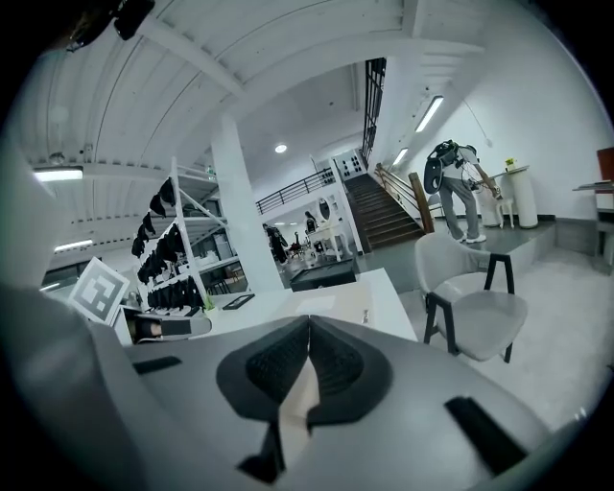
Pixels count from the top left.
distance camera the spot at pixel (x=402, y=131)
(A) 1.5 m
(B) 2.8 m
B
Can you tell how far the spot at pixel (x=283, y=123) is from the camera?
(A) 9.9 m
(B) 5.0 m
B
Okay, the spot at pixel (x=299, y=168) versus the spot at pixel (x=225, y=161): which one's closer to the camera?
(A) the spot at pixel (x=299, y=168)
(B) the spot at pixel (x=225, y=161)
B
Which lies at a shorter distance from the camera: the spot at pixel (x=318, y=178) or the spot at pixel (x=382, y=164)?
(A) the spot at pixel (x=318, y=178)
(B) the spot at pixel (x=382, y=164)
B
